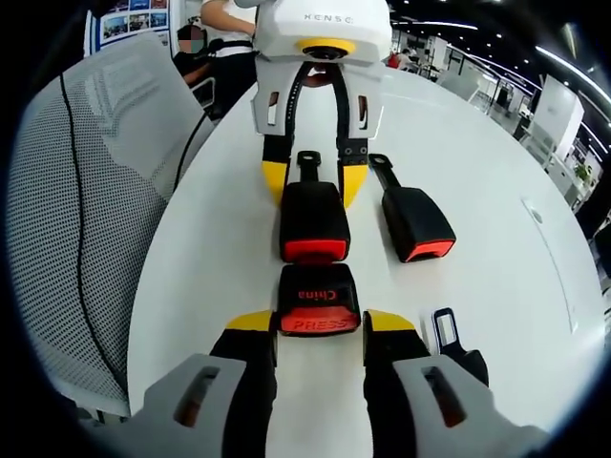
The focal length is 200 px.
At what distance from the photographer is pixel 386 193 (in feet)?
0.612

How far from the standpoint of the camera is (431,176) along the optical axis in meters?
0.243

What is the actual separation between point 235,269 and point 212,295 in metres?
0.029

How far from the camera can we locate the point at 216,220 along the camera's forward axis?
0.184 meters

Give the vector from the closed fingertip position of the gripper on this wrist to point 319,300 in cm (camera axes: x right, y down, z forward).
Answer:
(0.1, -2.0, -1.1)

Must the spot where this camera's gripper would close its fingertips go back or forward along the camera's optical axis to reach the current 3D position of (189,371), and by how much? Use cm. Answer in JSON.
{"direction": "back", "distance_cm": 7.7}

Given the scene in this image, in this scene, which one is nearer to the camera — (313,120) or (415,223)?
(415,223)

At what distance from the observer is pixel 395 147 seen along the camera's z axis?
0.279 meters

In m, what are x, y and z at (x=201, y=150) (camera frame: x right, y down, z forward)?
(-0.168, -0.121, 0.265)

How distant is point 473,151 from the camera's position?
31.9 cm

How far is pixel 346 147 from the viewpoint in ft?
0.502

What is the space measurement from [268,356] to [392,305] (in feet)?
0.350

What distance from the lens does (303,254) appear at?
0.479ft

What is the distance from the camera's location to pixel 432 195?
0.722 feet

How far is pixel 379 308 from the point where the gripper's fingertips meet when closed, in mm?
50

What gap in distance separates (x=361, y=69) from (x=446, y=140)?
32.8 centimetres

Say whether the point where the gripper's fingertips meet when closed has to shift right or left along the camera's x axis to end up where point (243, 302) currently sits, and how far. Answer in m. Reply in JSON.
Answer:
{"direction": "left", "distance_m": 0.053}

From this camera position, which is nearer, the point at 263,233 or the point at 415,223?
the point at 415,223

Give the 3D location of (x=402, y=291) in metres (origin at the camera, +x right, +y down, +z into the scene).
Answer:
(0.074, 0.051, 0.147)

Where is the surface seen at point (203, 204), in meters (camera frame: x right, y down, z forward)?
(-0.115, -0.026, 0.196)

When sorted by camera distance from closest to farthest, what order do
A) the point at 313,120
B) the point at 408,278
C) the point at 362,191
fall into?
the point at 408,278 → the point at 362,191 → the point at 313,120

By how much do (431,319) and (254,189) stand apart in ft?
0.699

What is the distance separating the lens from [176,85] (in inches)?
8.63

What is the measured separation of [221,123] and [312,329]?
37.8 centimetres

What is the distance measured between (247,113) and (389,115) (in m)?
0.299

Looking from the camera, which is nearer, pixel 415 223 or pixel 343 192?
pixel 415 223

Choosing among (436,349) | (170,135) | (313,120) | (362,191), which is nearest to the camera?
(436,349)
